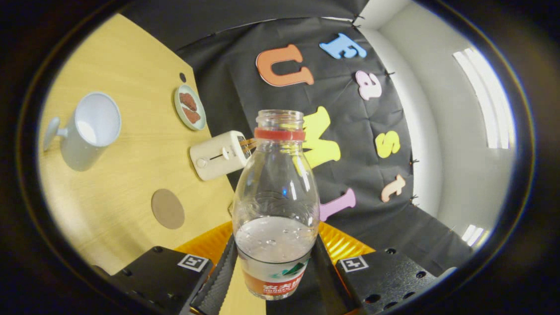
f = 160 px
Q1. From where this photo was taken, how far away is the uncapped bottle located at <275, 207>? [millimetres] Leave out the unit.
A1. 87

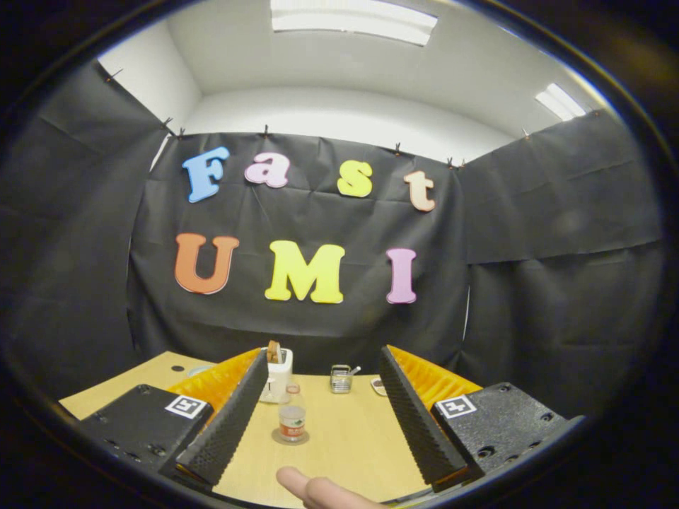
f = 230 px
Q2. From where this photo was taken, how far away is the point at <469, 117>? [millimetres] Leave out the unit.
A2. 1704

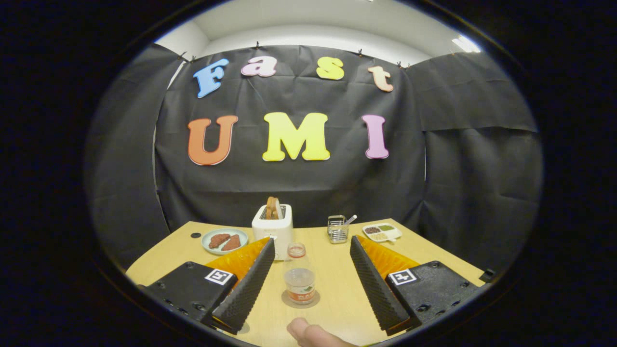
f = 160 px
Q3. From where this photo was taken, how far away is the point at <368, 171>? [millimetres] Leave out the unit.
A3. 848

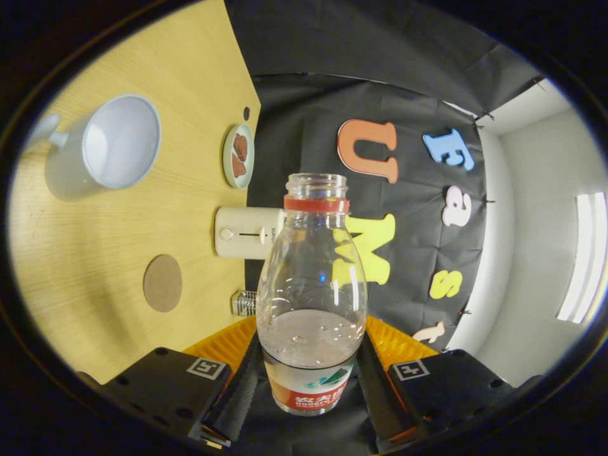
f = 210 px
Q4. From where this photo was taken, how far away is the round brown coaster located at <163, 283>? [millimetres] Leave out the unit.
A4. 246

